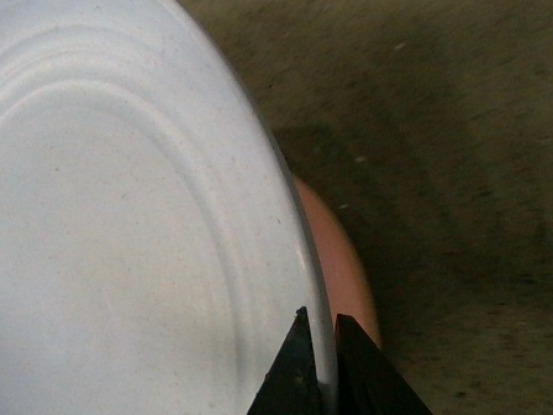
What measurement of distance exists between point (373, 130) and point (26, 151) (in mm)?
161

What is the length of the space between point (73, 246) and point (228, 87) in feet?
0.291

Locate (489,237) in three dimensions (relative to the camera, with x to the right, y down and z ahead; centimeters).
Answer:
(8.9, 1.3, 20.4)

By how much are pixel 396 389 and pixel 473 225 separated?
15.0 cm

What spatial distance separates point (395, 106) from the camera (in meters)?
0.249

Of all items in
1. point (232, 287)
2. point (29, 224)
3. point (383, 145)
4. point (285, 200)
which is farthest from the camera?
point (383, 145)

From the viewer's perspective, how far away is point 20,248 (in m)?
0.161

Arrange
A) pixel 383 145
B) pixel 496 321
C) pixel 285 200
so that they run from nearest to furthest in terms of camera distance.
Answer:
pixel 285 200, pixel 496 321, pixel 383 145

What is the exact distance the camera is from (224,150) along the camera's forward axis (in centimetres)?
11.4

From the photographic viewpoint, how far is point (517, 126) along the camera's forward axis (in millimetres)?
214

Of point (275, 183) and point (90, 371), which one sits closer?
point (275, 183)

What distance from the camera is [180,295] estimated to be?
124mm

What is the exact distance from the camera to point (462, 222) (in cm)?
21.3

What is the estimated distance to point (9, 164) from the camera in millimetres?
167

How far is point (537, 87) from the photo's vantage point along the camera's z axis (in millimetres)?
215

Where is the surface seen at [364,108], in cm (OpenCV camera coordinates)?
(4.6, -5.2, 25.8)

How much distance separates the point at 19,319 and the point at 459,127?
19.7 centimetres

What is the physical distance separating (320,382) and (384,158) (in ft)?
0.584

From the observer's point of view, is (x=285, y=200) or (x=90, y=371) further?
(x=90, y=371)

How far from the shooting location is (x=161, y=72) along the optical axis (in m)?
0.125

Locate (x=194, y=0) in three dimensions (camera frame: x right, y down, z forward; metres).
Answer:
(-0.060, -0.151, 0.360)
